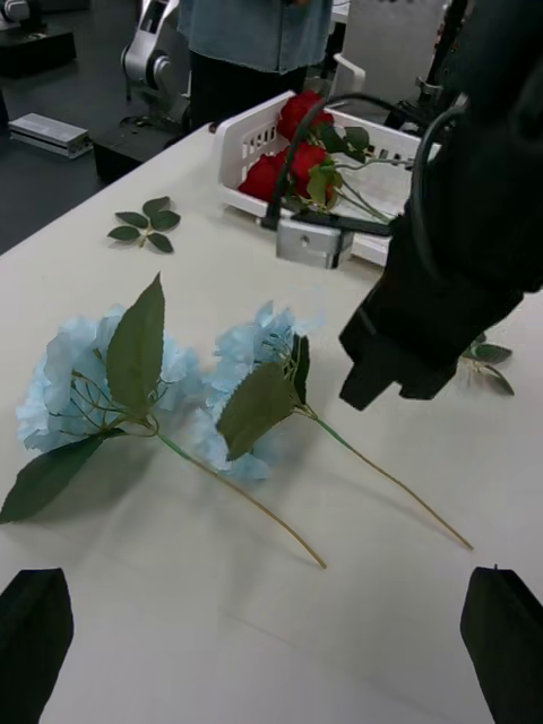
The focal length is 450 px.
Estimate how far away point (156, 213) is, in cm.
67.6
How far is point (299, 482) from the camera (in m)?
0.406
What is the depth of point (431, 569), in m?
0.369
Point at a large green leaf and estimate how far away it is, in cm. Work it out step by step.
Location: (266, 396)
Opposite edges: (222, 436), (286, 380)
Size in pixels = sqrt((286 - 222)**2 + (436 - 380)**2) = 85 px
Actual size ~ 7.1 cm
Distance from the camera = focal length * actual size / size in pixels = 450 * 7.1 / 85 = 37.6 cm
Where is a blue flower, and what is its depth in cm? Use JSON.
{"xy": [70, 390], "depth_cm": 34.7}
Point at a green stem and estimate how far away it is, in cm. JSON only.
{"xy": [166, 441], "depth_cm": 38.0}
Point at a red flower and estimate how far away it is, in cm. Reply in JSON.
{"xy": [294, 109], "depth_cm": 74.3}
